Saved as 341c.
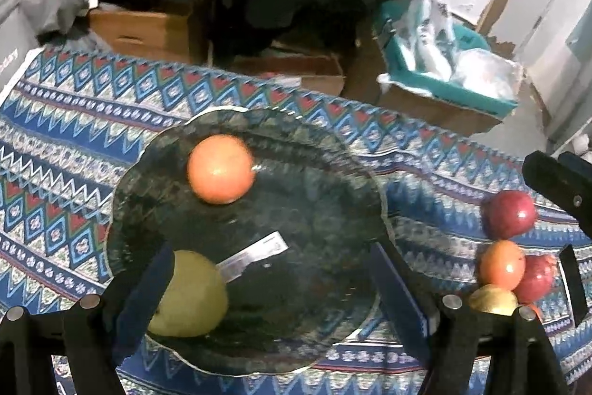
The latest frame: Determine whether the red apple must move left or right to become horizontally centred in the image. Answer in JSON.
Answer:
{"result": "left"}
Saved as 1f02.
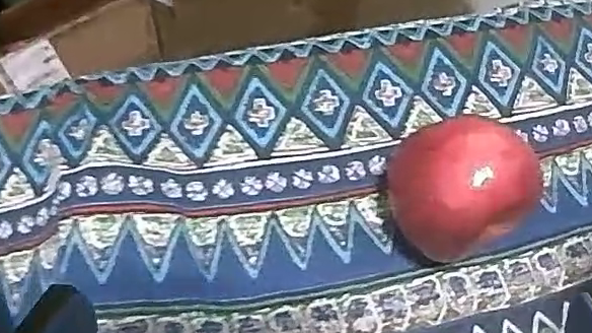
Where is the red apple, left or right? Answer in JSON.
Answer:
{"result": "right"}
